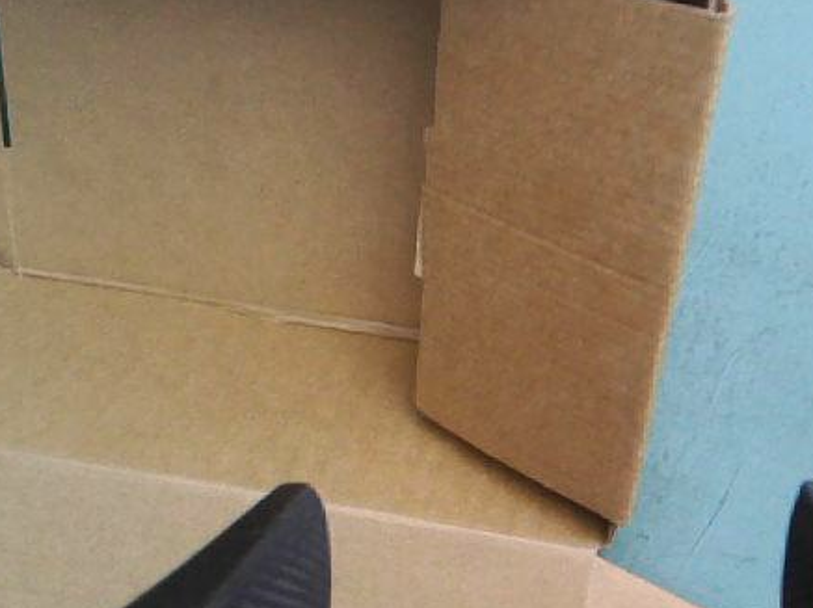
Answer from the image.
In gripper coordinates, how is the box located at 198,93 offset from the fingertips?
1) right: 14.3 cm, down: 2.1 cm, forward: 28.3 cm
2) left: 14.3 cm, up: 2.1 cm, forward: 28.3 cm
3) right: 14.3 cm, up: 2.1 cm, forward: 28.3 cm
4) left: 14.3 cm, down: 2.1 cm, forward: 28.3 cm
Answer: 2
